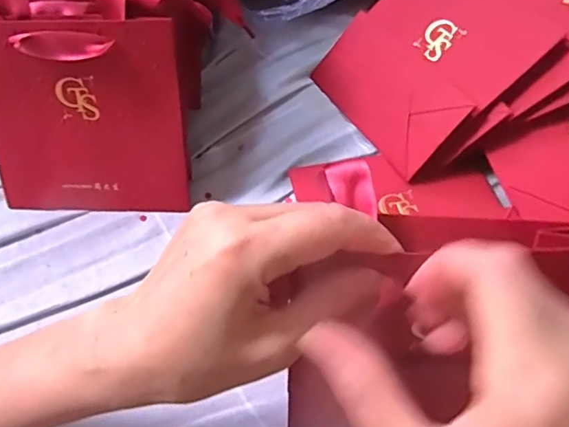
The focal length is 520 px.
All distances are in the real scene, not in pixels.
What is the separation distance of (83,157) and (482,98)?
0.932 ft

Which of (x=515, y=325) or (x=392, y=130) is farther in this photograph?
(x=392, y=130)

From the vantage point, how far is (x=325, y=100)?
0.450 m

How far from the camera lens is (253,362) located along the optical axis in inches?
7.83

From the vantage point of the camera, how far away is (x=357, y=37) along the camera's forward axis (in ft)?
1.431

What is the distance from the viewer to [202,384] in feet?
0.659

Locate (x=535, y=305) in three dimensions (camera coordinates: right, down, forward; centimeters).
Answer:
(7.8, 2.8, 17.1)

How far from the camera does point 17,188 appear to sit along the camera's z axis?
14.88 inches

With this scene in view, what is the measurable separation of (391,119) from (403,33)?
75mm

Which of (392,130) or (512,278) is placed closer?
(512,278)

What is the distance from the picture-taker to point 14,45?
31.3 centimetres

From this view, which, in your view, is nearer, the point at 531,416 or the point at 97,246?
the point at 531,416

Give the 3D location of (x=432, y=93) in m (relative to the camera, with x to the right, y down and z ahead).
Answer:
(0.106, -0.088, 0.385)

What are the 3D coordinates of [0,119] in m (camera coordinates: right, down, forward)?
(-0.199, -0.066, 0.347)

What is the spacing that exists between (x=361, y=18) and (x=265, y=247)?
0.313 m

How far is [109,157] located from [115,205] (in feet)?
0.128

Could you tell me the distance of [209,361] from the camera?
195 mm

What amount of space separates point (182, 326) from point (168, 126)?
183 mm

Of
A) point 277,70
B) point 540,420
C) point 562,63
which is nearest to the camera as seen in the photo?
point 540,420

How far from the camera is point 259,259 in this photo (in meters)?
0.185

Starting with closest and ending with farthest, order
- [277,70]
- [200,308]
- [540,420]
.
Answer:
[540,420] → [200,308] → [277,70]

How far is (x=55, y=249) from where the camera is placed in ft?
1.186

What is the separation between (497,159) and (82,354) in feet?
0.990
